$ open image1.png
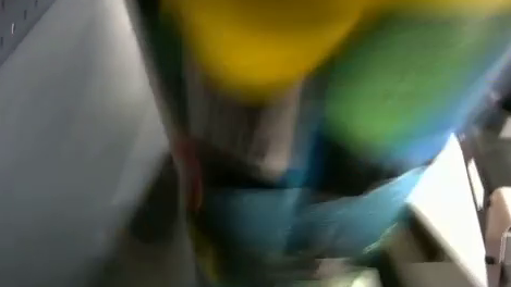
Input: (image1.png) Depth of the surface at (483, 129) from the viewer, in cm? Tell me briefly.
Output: About 47.0 centimeters.
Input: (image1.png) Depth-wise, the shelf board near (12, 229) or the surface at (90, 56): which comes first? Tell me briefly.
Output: The shelf board near (12, 229).
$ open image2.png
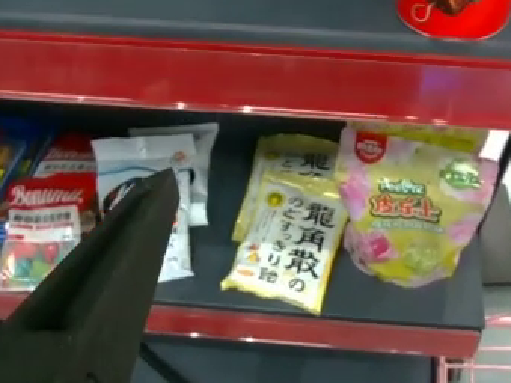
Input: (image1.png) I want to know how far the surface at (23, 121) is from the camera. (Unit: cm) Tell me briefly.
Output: Maybe 30.9 centimeters.
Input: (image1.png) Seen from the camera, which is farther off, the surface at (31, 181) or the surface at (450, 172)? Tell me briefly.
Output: Looks like the surface at (450, 172).
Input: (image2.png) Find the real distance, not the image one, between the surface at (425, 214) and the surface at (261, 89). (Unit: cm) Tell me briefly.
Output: Close to 25.7 centimeters.
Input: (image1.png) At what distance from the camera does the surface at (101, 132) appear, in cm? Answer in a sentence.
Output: The camera is 31.1 centimeters from the surface at (101, 132).
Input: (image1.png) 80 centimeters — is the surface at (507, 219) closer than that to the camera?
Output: yep
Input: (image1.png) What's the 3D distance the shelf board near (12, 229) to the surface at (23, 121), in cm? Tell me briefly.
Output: Around 11.3 centimeters.
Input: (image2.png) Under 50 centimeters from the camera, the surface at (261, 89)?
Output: yep
